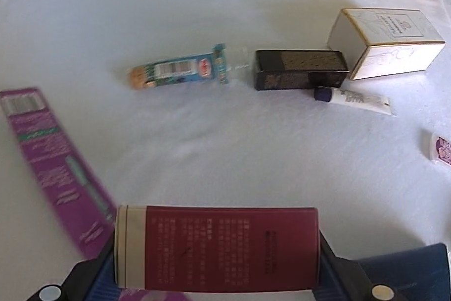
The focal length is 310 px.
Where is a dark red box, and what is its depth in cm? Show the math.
Location: (215, 247)
Edge pixels: (216, 293), (217, 207)
Size in the image = sqrt((217 - 216)^2 + (293 - 207)^2) = 86 px
Real size: about 2.8 cm
Distance from the camera = focal length * real size / size in the image = 310 * 2.8 / 86 = 10.1 cm
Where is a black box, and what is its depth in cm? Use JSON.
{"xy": [299, 69], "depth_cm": 22.4}
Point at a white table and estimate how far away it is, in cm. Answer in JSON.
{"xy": [165, 147], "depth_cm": 22.0}
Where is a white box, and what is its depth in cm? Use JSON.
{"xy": [384, 44], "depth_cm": 21.3}
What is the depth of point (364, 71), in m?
0.240
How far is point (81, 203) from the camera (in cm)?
18.5
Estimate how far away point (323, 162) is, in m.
0.219
